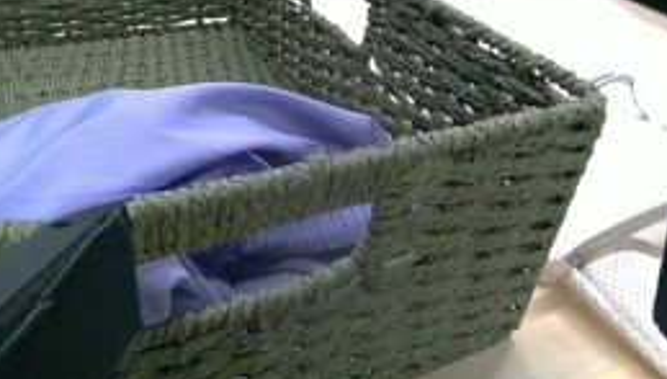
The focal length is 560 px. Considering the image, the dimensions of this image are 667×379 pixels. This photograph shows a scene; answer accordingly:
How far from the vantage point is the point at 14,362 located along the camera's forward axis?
0.199 feet

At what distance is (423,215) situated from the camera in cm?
17.1

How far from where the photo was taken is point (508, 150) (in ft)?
0.56

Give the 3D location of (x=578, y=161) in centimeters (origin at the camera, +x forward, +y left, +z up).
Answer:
(19.0, -8.4, 1.0)

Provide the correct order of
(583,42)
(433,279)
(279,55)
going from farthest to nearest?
(583,42) → (279,55) → (433,279)

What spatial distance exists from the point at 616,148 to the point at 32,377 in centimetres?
37.7

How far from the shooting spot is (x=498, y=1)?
2.019ft

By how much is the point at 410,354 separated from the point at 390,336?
0.062 feet

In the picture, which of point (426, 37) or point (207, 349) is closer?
point (207, 349)

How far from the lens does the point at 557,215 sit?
8.14 inches

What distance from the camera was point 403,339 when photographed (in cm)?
21.0

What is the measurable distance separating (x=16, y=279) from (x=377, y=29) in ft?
0.82

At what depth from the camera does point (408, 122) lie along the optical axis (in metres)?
0.28

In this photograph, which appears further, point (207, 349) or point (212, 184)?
point (207, 349)

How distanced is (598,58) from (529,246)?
14.73 inches

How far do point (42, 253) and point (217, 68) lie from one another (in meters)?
0.36

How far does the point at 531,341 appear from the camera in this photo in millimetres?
254

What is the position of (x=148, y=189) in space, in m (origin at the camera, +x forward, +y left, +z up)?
(0.165, 0.055, 0.000)

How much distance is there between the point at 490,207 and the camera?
187 millimetres

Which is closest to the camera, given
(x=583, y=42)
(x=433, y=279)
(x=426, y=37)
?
(x=433, y=279)

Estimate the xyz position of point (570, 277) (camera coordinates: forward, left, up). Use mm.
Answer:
(276, -118, -43)

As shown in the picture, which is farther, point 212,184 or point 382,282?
point 382,282

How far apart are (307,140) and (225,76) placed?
0.21 m
